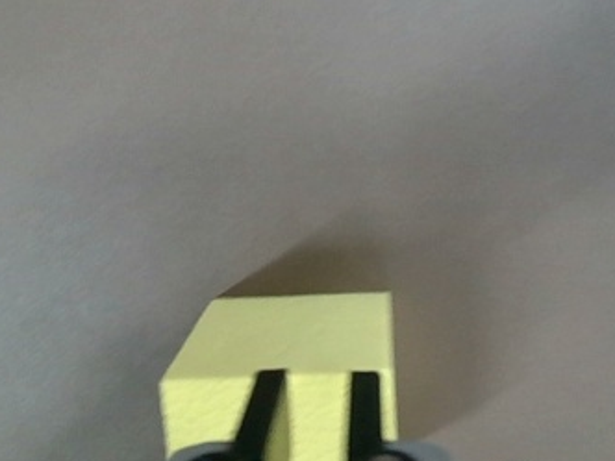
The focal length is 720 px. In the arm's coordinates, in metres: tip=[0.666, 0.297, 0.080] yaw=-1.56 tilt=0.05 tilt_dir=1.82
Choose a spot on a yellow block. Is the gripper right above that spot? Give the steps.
Yellow block: at (313, 336)
Going straight down, the gripper lands at: (329, 357)
Offset right in the image ≈ -0.006 m
Offset up in the image ≈ -0.001 m
Image right, in the arm's axes = (cos(yaw), sin(yaw)) = (cos(-1.56), sin(-1.56)) = (0.011, -1.000)
Image up, in the arm's axes = (-sin(yaw), cos(yaw)) = (1.000, 0.011)
Move = offset right × image right + offset up × image up = -0.006 × (0.011, -1.000) + (-0.001) × (1.000, 0.011) = (-0.001, 0.006) m
Goal = tip + move = (0.666, 0.297) + (-0.001, 0.006) = (0.665, 0.303) m
Length of the move = √((-0.001)² + 0.006²) = 0.006 m
Lined up (within 0.02 m)? 0.006 < 0.02, so yes
